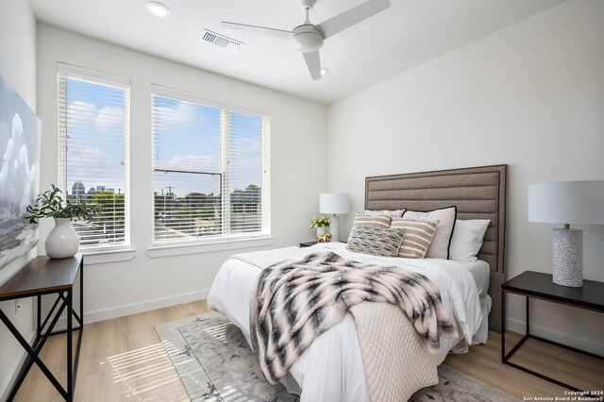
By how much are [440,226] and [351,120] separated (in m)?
2.29

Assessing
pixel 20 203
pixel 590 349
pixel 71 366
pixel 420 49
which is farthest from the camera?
pixel 420 49

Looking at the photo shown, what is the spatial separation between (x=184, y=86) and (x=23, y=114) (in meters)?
1.81

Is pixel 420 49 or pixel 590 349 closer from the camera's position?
pixel 590 349

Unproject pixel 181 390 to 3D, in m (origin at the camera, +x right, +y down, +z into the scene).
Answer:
(-0.79, 1.25, 1.89)

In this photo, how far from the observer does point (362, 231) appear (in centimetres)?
294

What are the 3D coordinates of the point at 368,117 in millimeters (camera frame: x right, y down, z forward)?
(959, -1203, 4129)

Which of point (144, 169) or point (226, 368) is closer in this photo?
point (226, 368)

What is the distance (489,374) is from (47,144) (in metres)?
4.19

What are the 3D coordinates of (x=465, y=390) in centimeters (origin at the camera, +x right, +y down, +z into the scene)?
(106, 123, 186)

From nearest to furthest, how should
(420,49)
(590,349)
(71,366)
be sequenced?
1. (71,366)
2. (590,349)
3. (420,49)

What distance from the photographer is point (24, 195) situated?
197 cm

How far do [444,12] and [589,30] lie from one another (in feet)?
3.63

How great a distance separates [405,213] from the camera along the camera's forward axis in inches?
128

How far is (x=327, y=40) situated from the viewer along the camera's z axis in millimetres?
2887

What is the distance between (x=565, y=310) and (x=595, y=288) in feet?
1.55

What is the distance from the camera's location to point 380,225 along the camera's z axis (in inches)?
121

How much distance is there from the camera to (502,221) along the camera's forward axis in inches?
106

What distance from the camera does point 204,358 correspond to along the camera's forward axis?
2.24 meters

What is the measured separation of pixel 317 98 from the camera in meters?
4.58

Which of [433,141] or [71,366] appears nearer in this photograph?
[71,366]

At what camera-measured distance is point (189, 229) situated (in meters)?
3.59

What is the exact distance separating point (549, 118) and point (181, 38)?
351 centimetres
